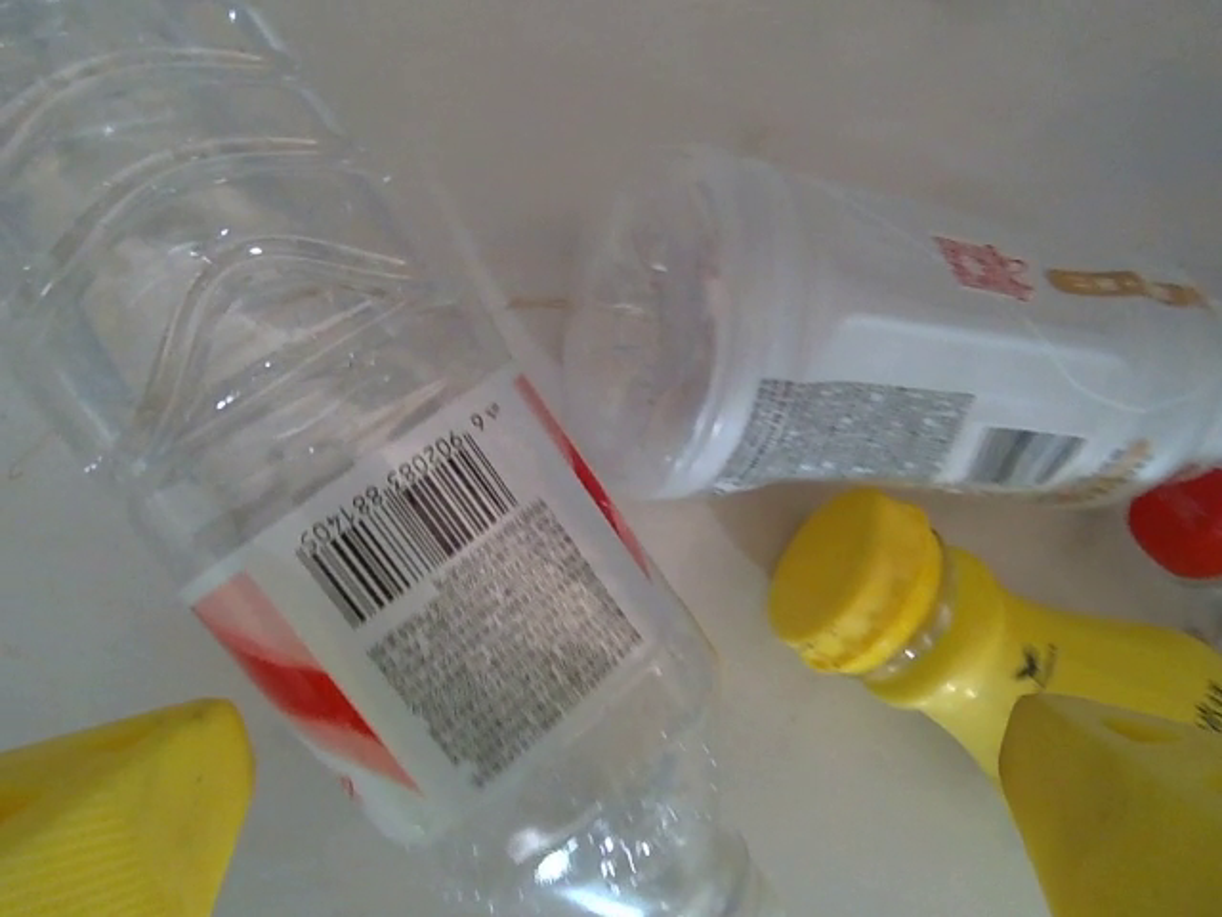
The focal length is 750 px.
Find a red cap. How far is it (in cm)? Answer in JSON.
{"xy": [1177, 516], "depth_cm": 20.8}
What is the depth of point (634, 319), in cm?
14.5
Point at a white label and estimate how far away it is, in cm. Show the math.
Pixel: (461, 591)
Edge pixels: (294, 722), (604, 496)
Apparent span = √((604 - 294)² + (722 - 496)²) = 384 px
Real span ≈ 5.5 cm
Distance = focal length · real span / apparent span = 750 · 5.5 / 384 = 10.7 cm
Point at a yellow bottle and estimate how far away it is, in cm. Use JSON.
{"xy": [898, 610], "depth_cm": 15.7}
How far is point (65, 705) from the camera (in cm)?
13.5
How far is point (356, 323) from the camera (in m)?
0.104
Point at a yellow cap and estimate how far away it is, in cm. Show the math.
Pixel: (860, 572)
Edge pixels: (793, 645), (924, 514)
Apparent span = √((924 - 793)² + (645 - 514)²) = 185 px
Real span ≈ 4.1 cm
Distance = focal length · real span / apparent span = 750 · 4.1 / 185 = 16.6 cm
